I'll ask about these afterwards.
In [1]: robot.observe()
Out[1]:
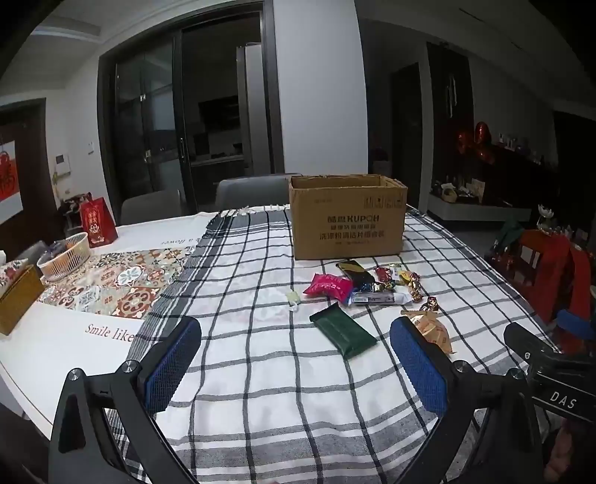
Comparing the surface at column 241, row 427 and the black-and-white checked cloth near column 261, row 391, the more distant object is the black-and-white checked cloth near column 261, row 391.
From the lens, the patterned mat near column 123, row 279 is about 45.2 cm away.
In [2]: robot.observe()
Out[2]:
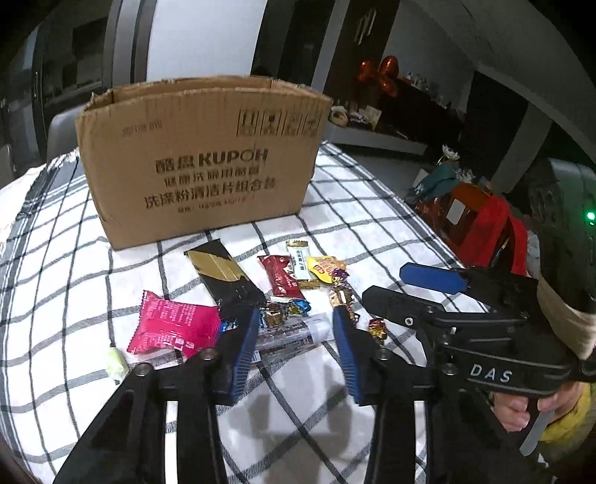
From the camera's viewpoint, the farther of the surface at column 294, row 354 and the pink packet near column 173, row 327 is the surface at column 294, row 354.
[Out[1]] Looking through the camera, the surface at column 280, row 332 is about 31.1 cm away.
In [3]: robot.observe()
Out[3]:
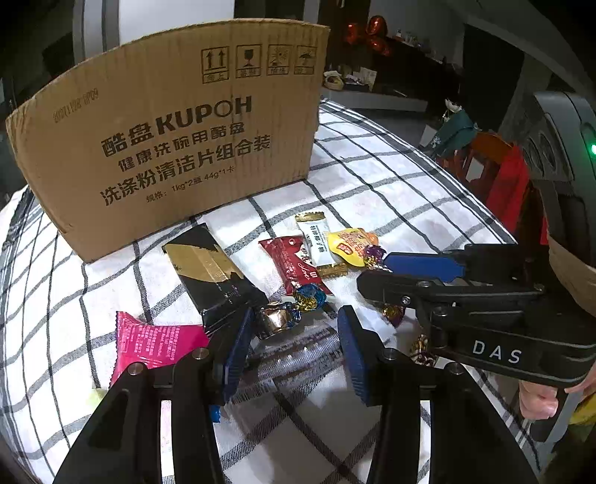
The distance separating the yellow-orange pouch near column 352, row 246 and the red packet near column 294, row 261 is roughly 4.3 cm.
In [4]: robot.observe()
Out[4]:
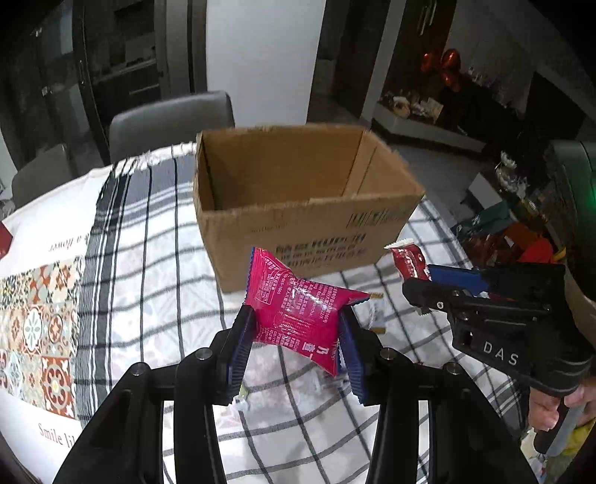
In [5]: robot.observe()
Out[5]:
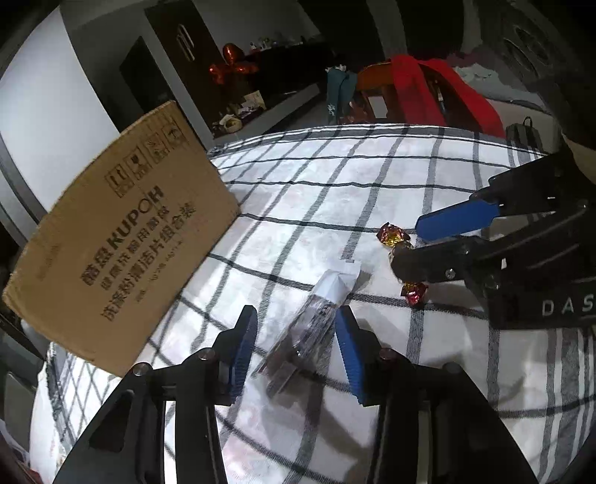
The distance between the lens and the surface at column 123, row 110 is 207.8 cm.
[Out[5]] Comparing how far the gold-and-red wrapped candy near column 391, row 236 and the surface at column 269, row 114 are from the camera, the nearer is the gold-and-red wrapped candy near column 391, row 236.
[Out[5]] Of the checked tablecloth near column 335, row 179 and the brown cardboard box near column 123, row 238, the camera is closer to the brown cardboard box.
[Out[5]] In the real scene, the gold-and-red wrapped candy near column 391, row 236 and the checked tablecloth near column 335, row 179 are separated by 11.5 cm, point to point.
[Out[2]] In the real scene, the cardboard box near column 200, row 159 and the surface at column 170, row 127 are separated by 4.2 cm, point to point.
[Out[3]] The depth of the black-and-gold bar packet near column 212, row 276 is 13.1 cm.
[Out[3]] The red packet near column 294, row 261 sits 14.5 cm from the camera.
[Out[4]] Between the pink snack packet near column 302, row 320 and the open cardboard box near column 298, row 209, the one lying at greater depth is the open cardboard box.
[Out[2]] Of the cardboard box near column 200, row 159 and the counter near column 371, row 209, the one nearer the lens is the cardboard box.
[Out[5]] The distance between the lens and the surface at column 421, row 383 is 6.2 cm.
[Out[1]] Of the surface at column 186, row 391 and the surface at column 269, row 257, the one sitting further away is the surface at column 269, row 257.
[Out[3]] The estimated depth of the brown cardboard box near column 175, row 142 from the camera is 12.2 cm.
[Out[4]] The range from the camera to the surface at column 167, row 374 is 6.4 cm.
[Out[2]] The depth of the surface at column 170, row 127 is 13.7 cm.
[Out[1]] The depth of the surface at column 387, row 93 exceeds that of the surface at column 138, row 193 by 117.7 cm.
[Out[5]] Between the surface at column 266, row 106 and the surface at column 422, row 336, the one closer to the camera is the surface at column 422, row 336.
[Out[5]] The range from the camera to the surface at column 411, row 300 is 12.1 cm.
